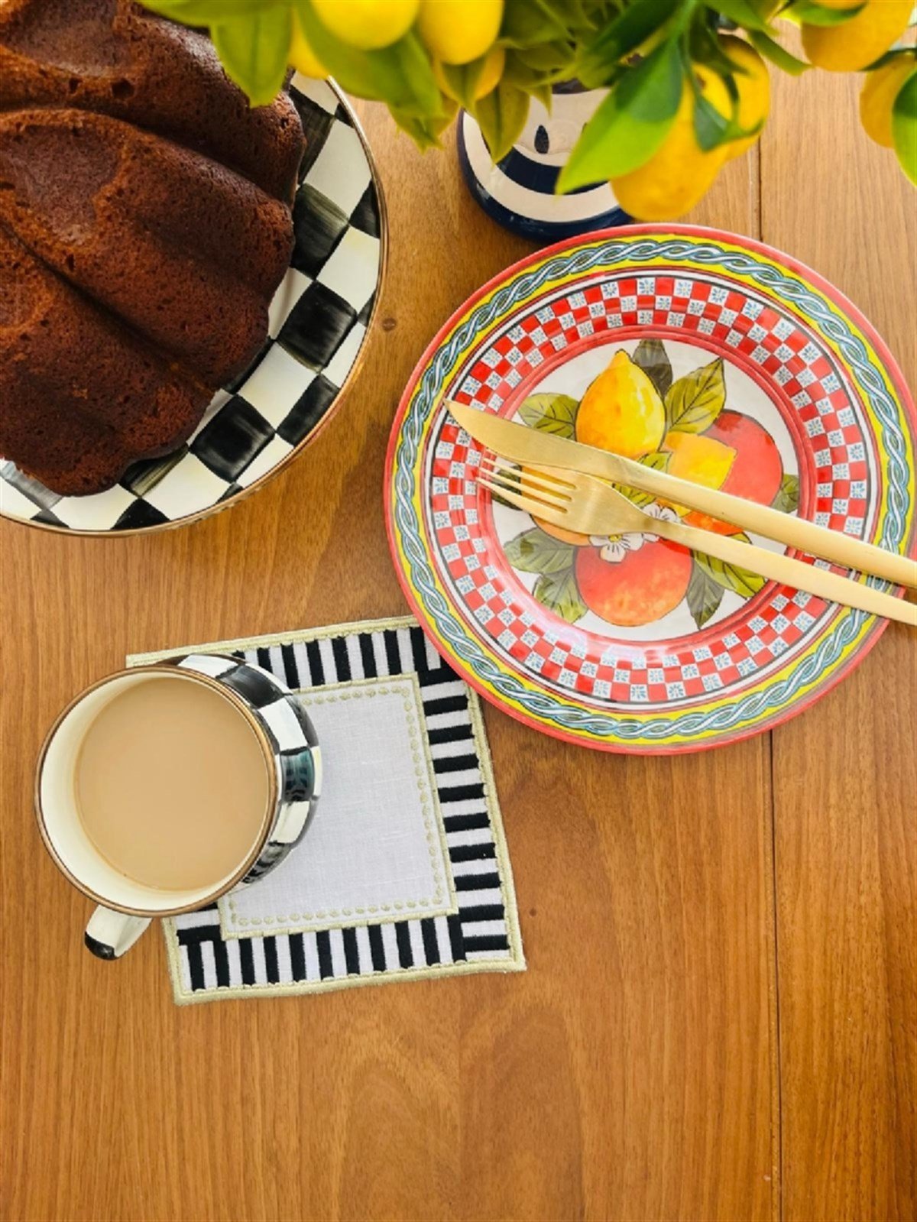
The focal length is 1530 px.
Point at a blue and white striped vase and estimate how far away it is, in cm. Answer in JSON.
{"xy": [539, 171], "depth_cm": 57.3}
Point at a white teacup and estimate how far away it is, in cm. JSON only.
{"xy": [278, 818], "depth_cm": 58.9}
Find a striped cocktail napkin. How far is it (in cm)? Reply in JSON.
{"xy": [367, 831], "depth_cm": 63.0}
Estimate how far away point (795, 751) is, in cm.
61.4
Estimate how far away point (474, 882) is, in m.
0.622
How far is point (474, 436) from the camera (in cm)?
59.1
